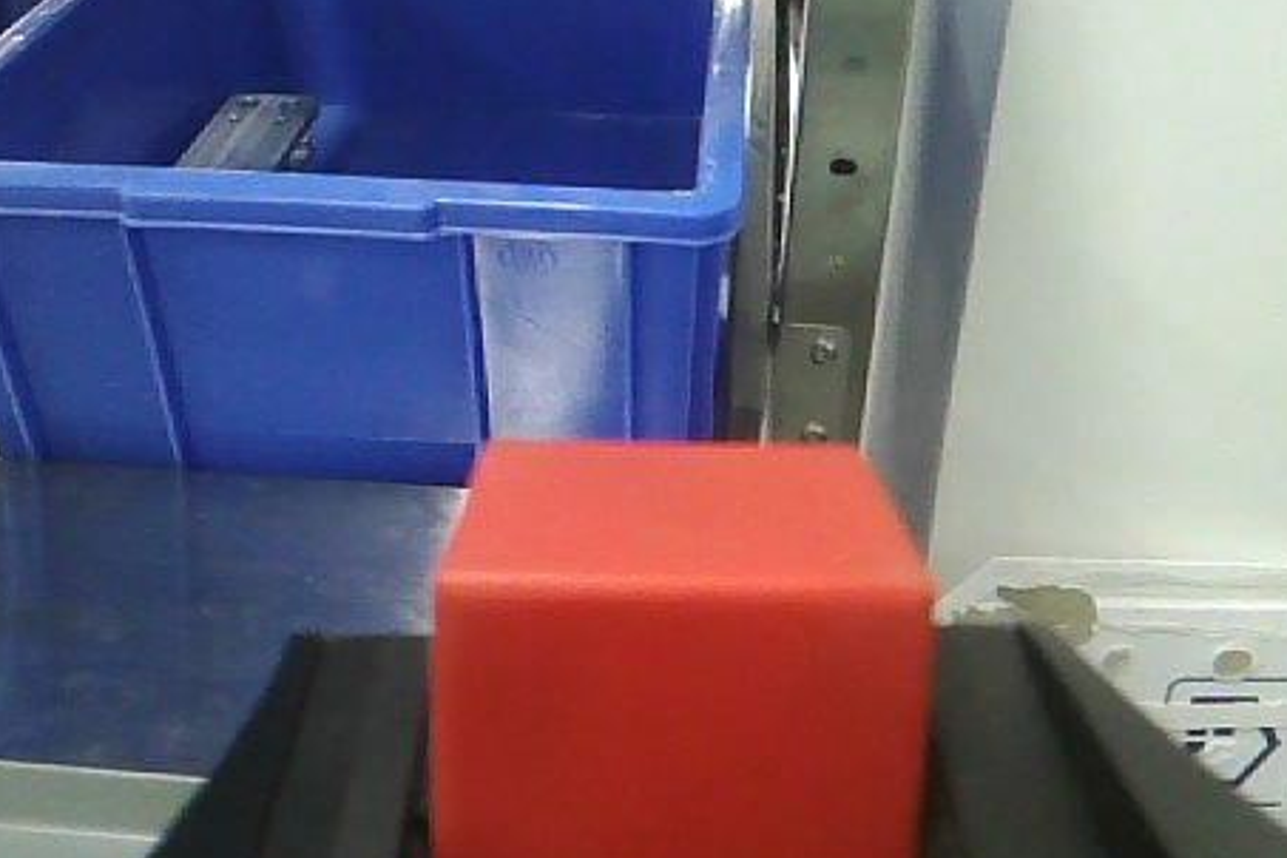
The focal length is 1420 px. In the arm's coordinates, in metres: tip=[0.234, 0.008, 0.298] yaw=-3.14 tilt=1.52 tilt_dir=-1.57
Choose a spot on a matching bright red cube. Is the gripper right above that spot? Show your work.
Matching bright red cube: pixel (683, 720)
Going straight down, the gripper lands at: (660, 699)
Error right in the picture ≈ 0.001 m
Error up in the picture ≈ -0.026 m
Picture right, in the arm's axes = (cos(yaw), sin(yaw)) = (cos(-3.14), sin(-3.14)) = (-1.000, -0.002)
Picture up, in the arm's axes = (-sin(yaw), cos(yaw)) = (0.002, -1.000)
Move = error right × picture right + error up × picture up = 0.001 × (-1.000, -0.002) + (-0.026) × (0.002, -1.000) = (-0.001, 0.026) m
Goal = tip + move = (0.234, 0.008) + (-0.001, 0.026) = (0.233, 0.034) m
Distance to move = √((-0.001)² + 0.026²) = 0.026 m
Lined up (within 0.02 m)? 0.026 ≥ 0.02, so no
